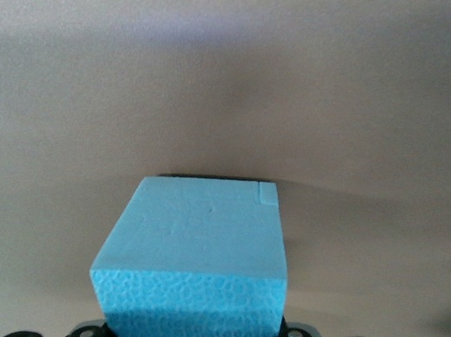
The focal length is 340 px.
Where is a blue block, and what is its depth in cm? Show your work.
Location: (188, 270)
Edge pixels: (91, 277), (286, 288)
Size in pixels = sqrt((286 - 91)^2 + (288 - 277)^2) = 195 px
Physical size: about 5.8 cm
Depth = focal length * physical size / size in pixels = 340 * 5.8 / 195 = 10.1 cm
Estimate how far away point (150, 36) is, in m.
0.12
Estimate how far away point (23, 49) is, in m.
0.13
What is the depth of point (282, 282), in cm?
9.7
